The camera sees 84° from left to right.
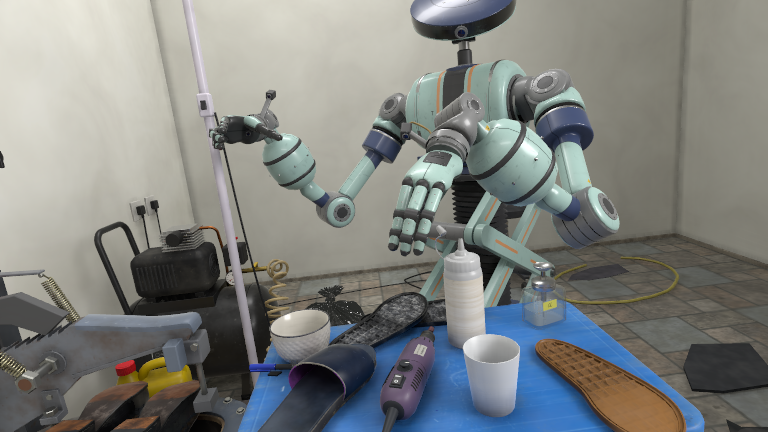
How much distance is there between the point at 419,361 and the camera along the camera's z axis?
0.628m

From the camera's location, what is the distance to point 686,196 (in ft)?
8.486

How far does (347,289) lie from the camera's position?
2.392 m

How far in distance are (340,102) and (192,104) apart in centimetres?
81.1

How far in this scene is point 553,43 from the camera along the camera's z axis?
7.941 ft

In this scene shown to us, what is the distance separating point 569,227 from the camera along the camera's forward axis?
0.765 m

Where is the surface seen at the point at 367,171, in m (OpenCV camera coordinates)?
(-0.048, -0.130, 1.254)

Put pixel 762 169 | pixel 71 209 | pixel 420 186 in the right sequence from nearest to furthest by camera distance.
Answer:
pixel 420 186
pixel 71 209
pixel 762 169

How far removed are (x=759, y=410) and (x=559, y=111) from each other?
3.508 feet

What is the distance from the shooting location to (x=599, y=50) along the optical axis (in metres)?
2.446

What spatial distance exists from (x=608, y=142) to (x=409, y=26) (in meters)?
1.359

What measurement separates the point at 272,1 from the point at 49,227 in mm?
1568

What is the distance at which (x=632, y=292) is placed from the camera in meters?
2.001

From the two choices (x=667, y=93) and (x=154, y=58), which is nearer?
(x=154, y=58)

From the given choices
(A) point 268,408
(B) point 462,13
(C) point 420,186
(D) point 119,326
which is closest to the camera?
(C) point 420,186

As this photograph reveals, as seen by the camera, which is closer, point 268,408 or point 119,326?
point 268,408

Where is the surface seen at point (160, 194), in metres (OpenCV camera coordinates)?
(-1.101, -0.106, 2.114)

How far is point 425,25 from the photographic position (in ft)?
3.512

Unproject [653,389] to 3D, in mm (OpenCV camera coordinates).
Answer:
(361, 233, 575)

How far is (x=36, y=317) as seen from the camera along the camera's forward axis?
30.80 inches

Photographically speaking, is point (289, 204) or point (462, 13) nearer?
point (462, 13)

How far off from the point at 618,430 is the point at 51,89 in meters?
1.794

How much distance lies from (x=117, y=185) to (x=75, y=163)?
251 mm
